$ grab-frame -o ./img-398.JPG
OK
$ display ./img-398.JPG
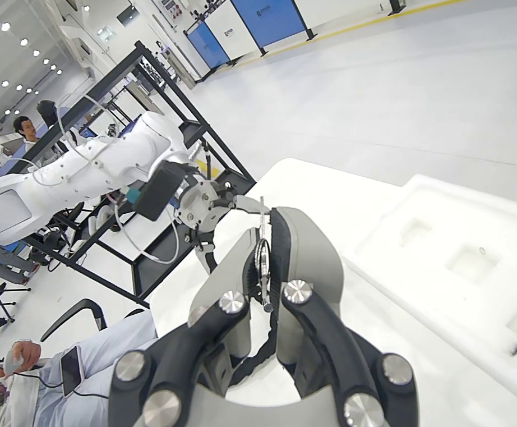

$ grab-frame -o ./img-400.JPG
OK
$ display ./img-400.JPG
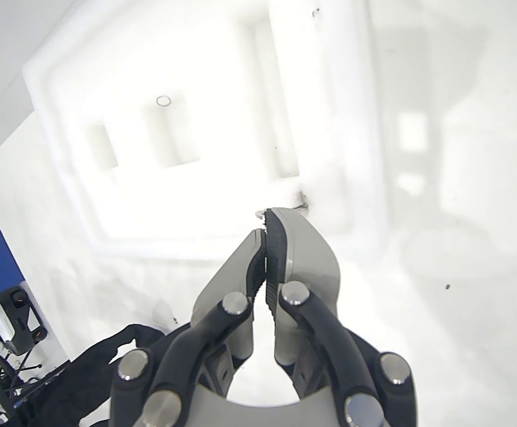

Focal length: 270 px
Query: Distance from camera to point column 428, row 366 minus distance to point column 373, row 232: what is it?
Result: Roughly 0.05 m.
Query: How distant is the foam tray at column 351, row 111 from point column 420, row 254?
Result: Roughly 0.11 m.
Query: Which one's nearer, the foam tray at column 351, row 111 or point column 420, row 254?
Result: The foam tray at column 351, row 111.
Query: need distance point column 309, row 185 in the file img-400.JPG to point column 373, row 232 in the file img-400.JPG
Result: Roughly 0.05 m.
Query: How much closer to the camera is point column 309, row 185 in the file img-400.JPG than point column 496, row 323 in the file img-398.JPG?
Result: 0.11 m.
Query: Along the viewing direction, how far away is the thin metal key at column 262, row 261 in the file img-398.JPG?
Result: Roughly 0.11 m.
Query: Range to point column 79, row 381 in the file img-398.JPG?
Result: Roughly 0.77 m.
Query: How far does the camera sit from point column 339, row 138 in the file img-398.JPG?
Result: Roughly 1.90 m.
